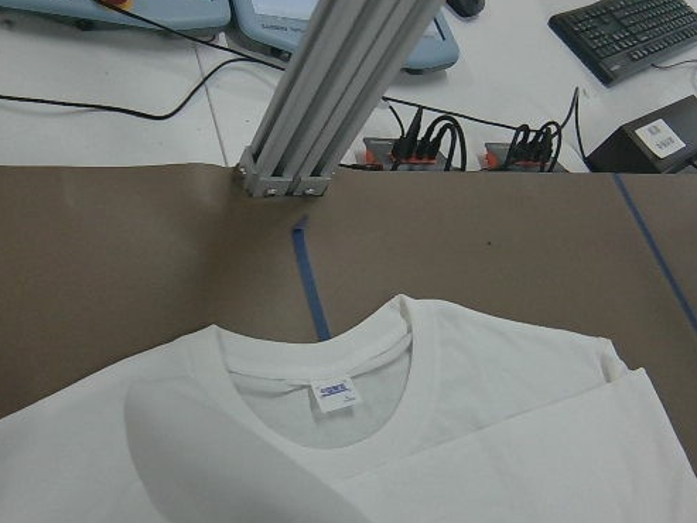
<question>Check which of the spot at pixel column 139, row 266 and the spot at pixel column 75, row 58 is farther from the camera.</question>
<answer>spot at pixel column 75, row 58</answer>
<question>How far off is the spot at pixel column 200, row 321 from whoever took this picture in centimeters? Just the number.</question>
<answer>42.7</answer>
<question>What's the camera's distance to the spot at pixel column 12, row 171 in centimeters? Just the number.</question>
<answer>42.8</answer>
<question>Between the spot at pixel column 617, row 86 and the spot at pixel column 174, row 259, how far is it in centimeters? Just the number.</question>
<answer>86.5</answer>
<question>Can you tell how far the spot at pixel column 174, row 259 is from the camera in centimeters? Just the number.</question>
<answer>44.3</answer>
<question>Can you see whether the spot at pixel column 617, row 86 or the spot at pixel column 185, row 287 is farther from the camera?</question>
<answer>spot at pixel column 617, row 86</answer>
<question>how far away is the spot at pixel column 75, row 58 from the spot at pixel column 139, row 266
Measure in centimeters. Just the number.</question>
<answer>31.5</answer>
